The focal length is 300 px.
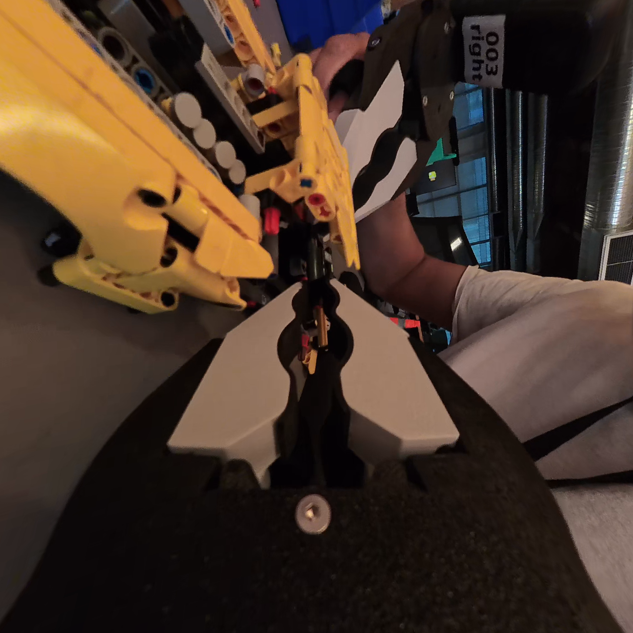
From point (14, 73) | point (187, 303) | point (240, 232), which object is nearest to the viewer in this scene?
point (14, 73)

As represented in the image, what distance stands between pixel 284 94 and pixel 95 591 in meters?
0.14

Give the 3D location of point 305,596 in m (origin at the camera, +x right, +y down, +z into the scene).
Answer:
(-0.001, 0.039, 0.043)

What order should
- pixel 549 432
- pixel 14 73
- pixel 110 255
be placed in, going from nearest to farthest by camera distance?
pixel 14 73, pixel 110 255, pixel 549 432

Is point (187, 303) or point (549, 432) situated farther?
point (549, 432)

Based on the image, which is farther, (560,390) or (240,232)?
(560,390)

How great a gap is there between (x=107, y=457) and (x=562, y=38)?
0.829 ft

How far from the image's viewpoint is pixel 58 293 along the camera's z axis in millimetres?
81

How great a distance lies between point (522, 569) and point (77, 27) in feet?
0.38

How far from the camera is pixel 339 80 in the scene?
17.3 cm

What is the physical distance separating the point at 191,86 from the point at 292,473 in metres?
0.17

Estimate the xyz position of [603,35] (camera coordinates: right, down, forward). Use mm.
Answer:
(140, -136, 138)

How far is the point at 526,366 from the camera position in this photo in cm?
30.5

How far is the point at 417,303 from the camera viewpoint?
44.8 centimetres

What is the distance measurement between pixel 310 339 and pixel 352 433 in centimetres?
12.6

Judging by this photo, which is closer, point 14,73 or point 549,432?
point 14,73

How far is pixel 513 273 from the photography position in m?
0.40

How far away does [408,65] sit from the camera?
0.17 meters

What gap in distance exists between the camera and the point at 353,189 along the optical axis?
7.24 inches

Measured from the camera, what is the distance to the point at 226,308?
14.8cm

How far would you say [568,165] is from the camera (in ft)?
12.73

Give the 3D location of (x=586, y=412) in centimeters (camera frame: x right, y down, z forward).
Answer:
(23.4, 8.3, 25.7)

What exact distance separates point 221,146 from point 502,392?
32.9cm
